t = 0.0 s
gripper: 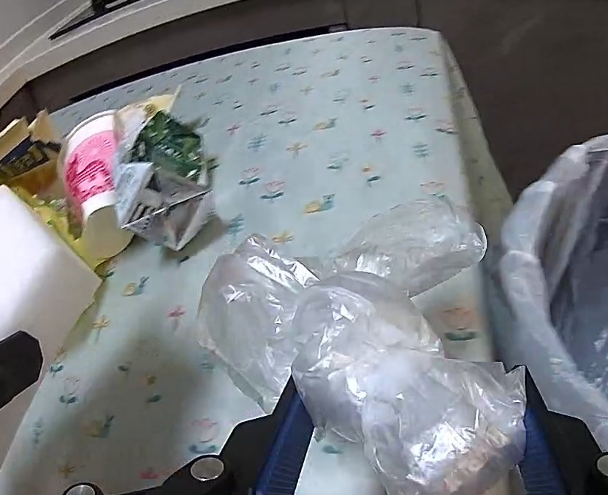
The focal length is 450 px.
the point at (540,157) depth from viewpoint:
82 centimetres
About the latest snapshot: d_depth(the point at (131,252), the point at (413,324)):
21 centimetres
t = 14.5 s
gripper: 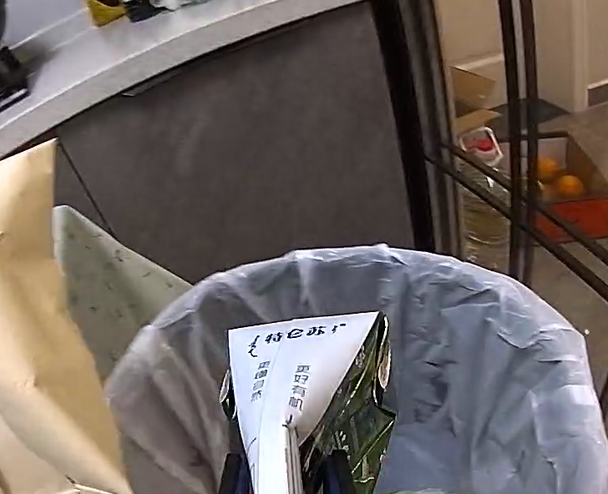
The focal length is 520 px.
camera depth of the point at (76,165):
70 centimetres
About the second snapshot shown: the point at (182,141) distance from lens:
75 centimetres
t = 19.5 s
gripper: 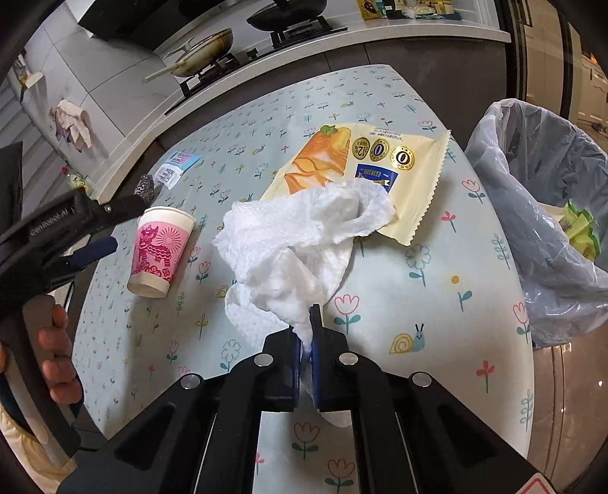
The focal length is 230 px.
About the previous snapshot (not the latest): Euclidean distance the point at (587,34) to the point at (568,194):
23 centimetres
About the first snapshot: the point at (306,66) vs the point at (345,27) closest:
The point at (306,66)
